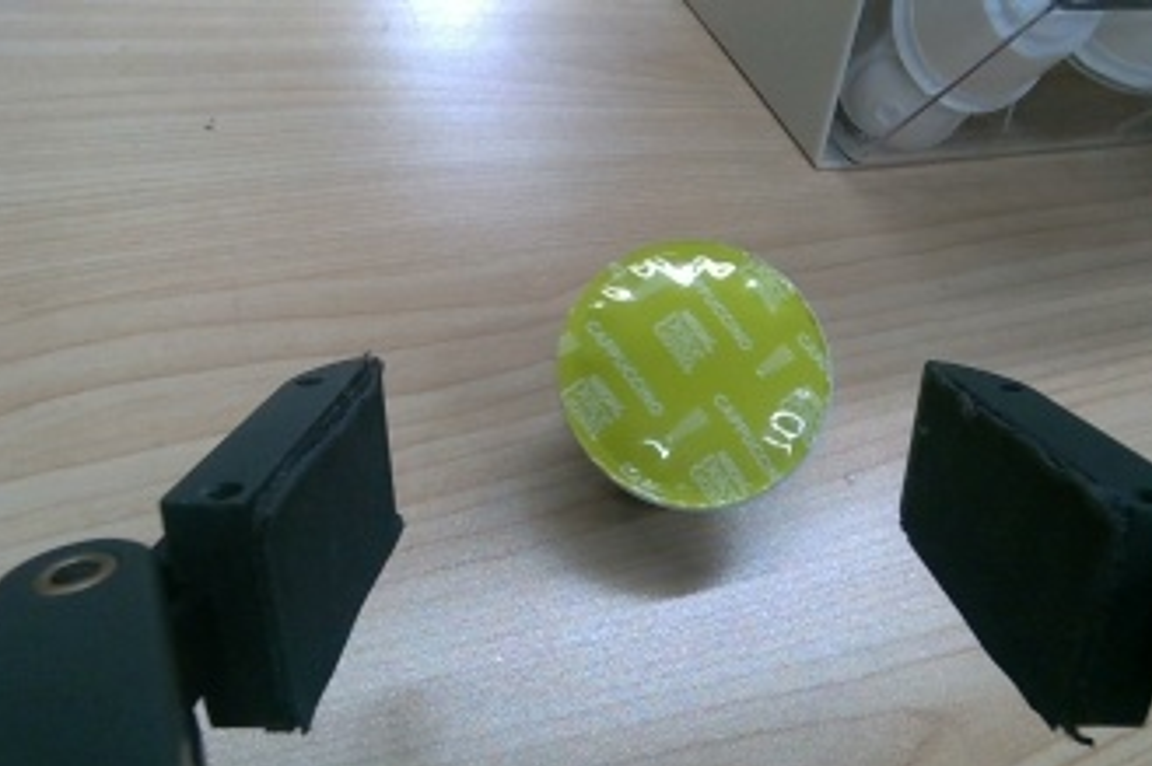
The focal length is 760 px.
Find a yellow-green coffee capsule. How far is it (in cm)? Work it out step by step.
Pixel: (695, 376)
Endpoints: (558, 376), (828, 376)
Span in pixels = 828 - 558 = 270 px
Physical span ≈ 5.2 cm
Distance from the camera = focal length * physical span / span in pixels = 760 * 5.2 / 270 = 14.6 cm
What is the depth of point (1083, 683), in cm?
7.5
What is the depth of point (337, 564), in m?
0.09
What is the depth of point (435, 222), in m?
0.21
